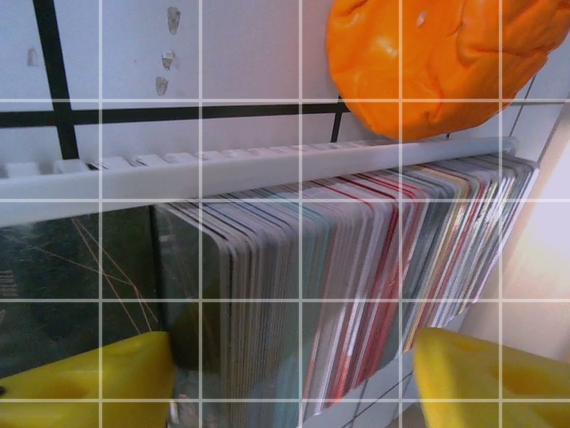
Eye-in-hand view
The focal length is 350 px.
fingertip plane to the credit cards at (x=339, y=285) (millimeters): 7
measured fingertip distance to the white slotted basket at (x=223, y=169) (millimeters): 50
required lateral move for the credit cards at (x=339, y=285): right
